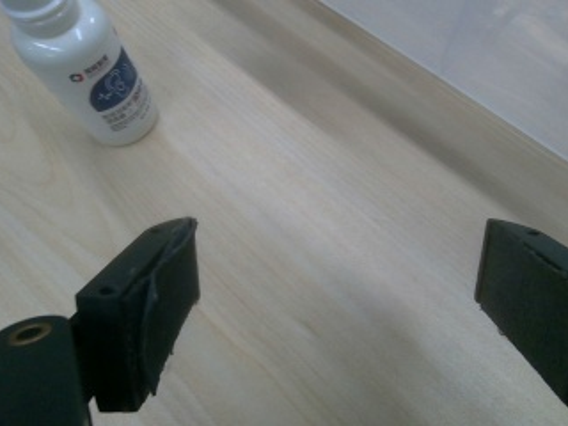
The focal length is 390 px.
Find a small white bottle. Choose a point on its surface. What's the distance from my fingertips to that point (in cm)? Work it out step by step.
Where the fingertips would meet: pixel (331, 235), depth ≈ 11.2 cm
Small white bottle: pixel (64, 39), depth ≈ 11.8 cm
Ahead = object depth − fingertip depth = 11.8 − 11.2 = 0.6 cm
Right of the fingertips ≈ -8.1 cm
Down from the fingertips ≈ -6.0 cm
Distance = √(ahead² + right² + down²) = √(0.6² + (-8.1)² + (-6.0)²) = 10.1 cm
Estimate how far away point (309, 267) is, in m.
0.143
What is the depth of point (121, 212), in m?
0.152
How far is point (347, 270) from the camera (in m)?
0.143
